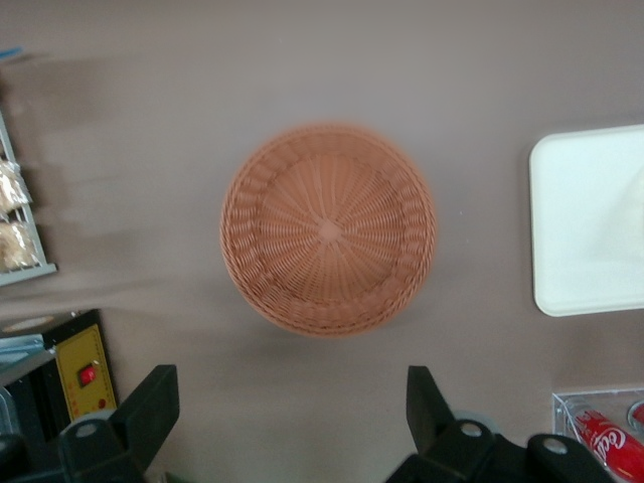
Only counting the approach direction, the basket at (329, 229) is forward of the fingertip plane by 0.41 m.
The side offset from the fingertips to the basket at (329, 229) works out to 0.02 m to the right.
